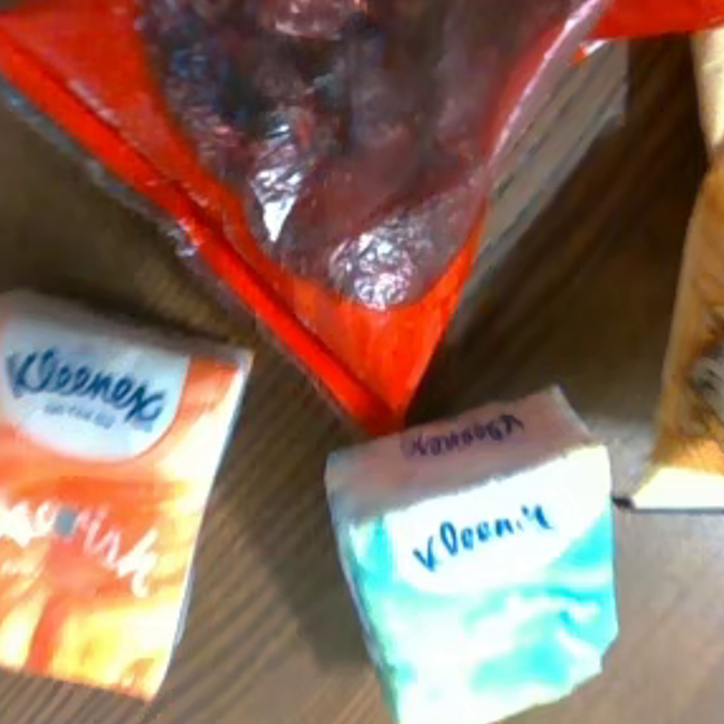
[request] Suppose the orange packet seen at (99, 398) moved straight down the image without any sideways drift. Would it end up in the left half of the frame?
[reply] Yes.
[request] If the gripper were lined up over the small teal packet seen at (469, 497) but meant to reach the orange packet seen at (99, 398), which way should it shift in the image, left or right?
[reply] Left.
